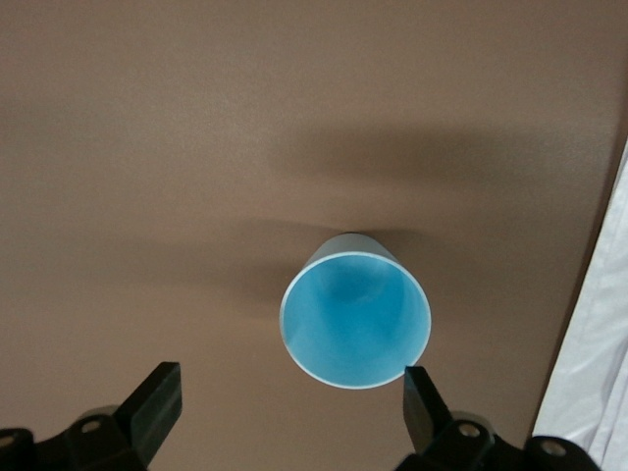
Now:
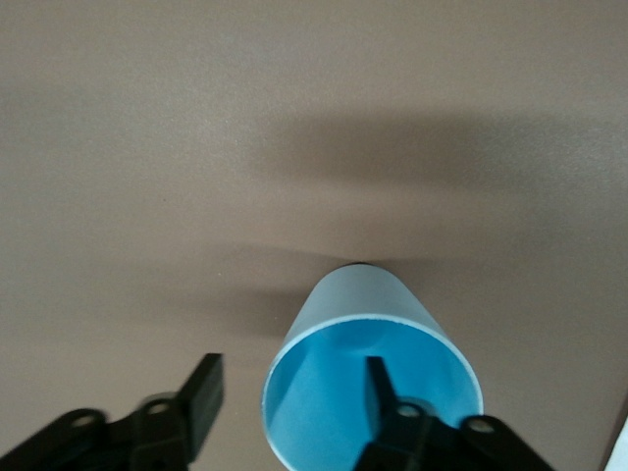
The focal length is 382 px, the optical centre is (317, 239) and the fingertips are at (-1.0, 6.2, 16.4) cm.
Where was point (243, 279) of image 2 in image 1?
[257, 246]
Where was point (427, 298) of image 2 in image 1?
[404, 259]
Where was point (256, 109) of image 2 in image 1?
[273, 116]
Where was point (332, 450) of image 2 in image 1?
[335, 366]
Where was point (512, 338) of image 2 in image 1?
[470, 291]
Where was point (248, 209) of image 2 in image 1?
[265, 192]
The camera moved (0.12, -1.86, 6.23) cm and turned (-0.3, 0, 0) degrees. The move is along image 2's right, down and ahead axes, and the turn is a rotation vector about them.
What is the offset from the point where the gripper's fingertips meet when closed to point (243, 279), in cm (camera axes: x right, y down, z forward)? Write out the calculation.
Same point in image 1: (257, 246)
Lens distortion: small
Corrected for the turn = (257, 246) rotated by (0.3, 0, 0) degrees = (257, 244)
Shift in y = 244 − 279 = -35 px
Pixels from centre = 244 − 239 = 5 px
Depth = (focal length × move down − pixels from centre × move ahead) / shift = (382 × (-1.86) − 5 × 6.23) / (-35) = (-710.52 − 31.15) / (-35) = -741.67 / (-35) = 21.2 cm
Right of the camera = (x − centre x) × depth / focal length = (243 − 317) × 21.2 / 382 = -4.1 cm
Down from the camera = (y − centre y) × depth / focal length = (279 − 239) × 21.2 / 382 = 2.2 cm
Offset = (right, down, depth) − fingertips = (-4.1, 2.2, 21.2) − (-1.0, 6.2, 16.4) = (-3.1, -4.0, 4.8) cm
Would closing now pinch that exact spot? no
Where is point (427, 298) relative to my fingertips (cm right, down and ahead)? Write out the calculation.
Same point in image 1: (404, 259)
Lens distortion: small
Corrected for the turn = (404, 259) rotated by (0.3, 0, 0) degrees = (404, 257)
Shift in y = 257 − 298 = -41 px
Pixels from centre = 257 − 239 = 18 px
Depth = (focal length × move down − pixels from centre × move ahead) / shift = (382 × (-1.86) − 18 × 6.23) / (-41) = (-710.52 − 112.14) / (-41) = -822.66 / (-41) = 20.1 cm
Right of the camera = (x − centre x) × depth / focal length = (427 − 317) × 20.1 / 382 = 5.8 cm
Down from the camera = (y − centre y) × depth / focal length = (298 − 239) × 20.1 / 382 = 3.1 cm
Offset = (right, down, depth) − fingertips = (5.8, 3.1, 20.1) − (-1.0, 6.2, 16.4) = (6.8, -3.1, 3.7) cm
Would closing now pinch that exact spot? no
